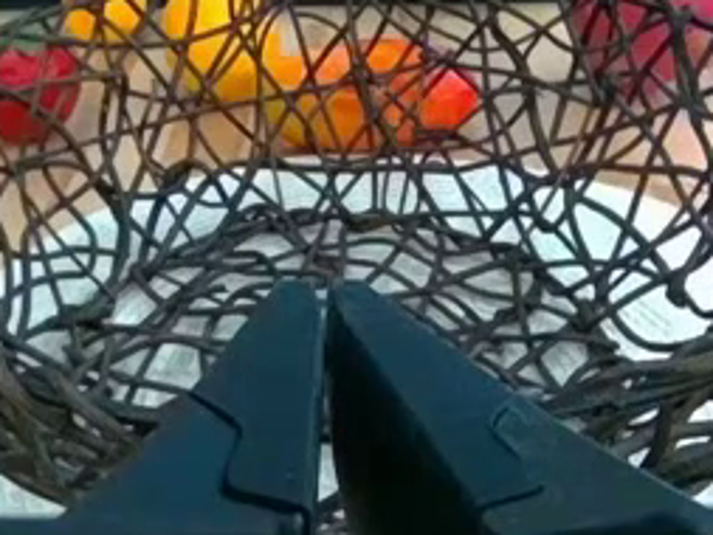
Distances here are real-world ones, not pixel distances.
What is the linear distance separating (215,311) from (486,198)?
157mm

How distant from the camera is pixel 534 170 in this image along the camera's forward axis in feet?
1.590

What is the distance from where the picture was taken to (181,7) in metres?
0.518

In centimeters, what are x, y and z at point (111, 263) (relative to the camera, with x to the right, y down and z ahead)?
(-11.2, -0.2, 40.7)

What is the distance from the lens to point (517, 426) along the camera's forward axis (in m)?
0.073

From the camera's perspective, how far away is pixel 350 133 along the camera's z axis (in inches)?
19.95

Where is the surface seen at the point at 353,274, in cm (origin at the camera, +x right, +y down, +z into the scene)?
(-0.3, 0.2, 41.4)

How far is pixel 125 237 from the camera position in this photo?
0.409 m

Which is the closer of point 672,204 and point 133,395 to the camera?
point 133,395

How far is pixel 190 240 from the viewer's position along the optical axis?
42.5 centimetres

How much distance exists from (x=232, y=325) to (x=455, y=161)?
0.177 metres

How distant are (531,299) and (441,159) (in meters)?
0.126

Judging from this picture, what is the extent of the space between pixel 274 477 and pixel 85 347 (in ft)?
1.025

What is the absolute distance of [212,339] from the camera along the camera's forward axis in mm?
364

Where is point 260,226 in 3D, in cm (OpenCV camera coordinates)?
(-4.7, -2.0, 44.0)

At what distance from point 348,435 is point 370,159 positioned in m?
0.408

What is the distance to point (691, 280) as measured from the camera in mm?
404

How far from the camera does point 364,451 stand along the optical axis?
0.087 meters

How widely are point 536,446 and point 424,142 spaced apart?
0.442 m
